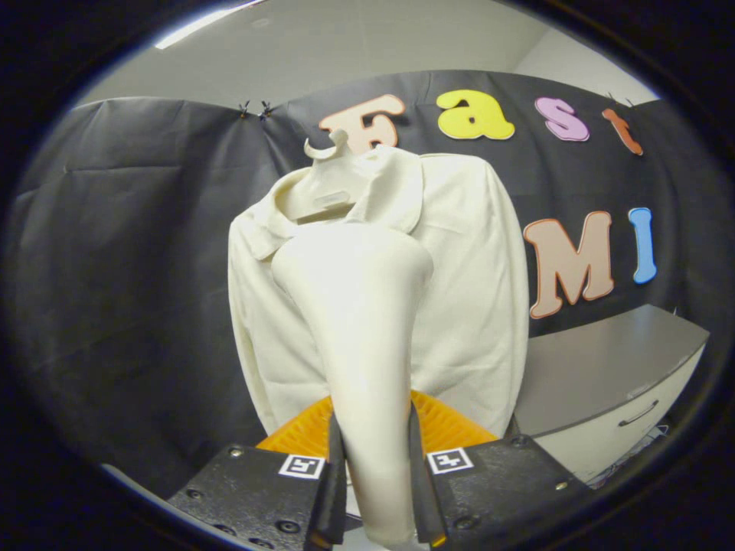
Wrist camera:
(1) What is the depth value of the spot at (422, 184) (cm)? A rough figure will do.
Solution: Roughly 27 cm
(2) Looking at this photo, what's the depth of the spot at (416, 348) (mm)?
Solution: Roughly 266 mm
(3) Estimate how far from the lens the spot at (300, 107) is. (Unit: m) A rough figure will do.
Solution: Roughly 0.69 m
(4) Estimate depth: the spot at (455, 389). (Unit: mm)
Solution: Roughly 253 mm
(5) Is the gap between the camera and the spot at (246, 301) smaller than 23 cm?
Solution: No
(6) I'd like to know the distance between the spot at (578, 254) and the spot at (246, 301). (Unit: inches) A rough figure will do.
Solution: Roughly 33 in
